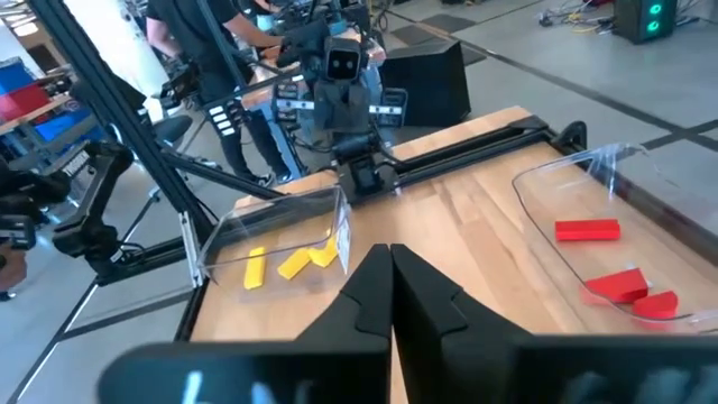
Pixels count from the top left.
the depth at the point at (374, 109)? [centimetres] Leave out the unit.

53

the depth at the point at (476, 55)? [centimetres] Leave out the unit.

396

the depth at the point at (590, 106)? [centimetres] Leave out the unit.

244

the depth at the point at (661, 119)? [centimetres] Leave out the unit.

210

